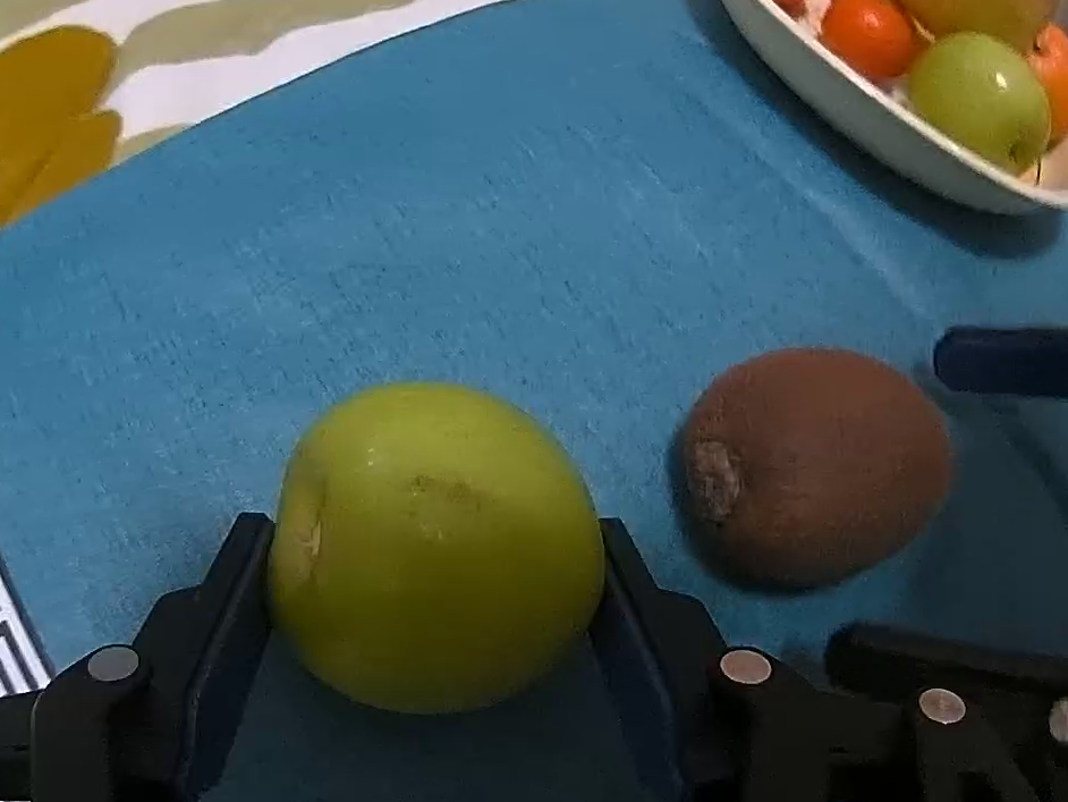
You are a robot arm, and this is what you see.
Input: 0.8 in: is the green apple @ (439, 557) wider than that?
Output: Yes
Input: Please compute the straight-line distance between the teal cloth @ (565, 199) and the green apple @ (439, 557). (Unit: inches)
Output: The distance from the teal cloth @ (565, 199) to the green apple @ (439, 557) is 4.7 in.
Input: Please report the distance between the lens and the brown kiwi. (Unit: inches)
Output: The depth of the brown kiwi is 4.3 in.
